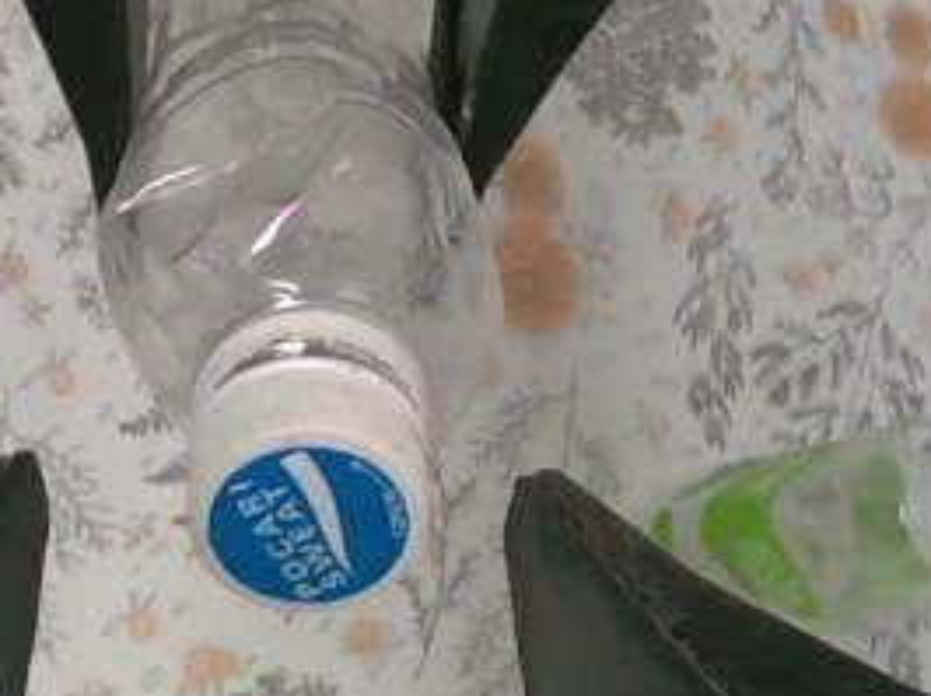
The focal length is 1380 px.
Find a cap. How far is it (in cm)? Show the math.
Position in the image: (306, 435)
Endpoints: (309, 309), (309, 606)
Size in pixels = 606 − 309 = 297 px
Real size ≈ 3.8 cm
Distance from the camera = focal length × real size ÷ size in pixels = 1380 × 3.8 ÷ 297 = 17.7 cm
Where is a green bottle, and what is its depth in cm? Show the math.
Position in the image: (845, 536)
Endpoints: (832, 445), (871, 623)
Size in pixels = √((871 − 832)² + (623 − 445)²) = 182 px
Real size ≈ 5.7 cm
Distance from the camera = focal length × real size ÷ size in pixels = 1380 × 5.7 ÷ 182 = 43.2 cm
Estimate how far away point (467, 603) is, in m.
0.51
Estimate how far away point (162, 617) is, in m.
0.47
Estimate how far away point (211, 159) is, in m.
0.22
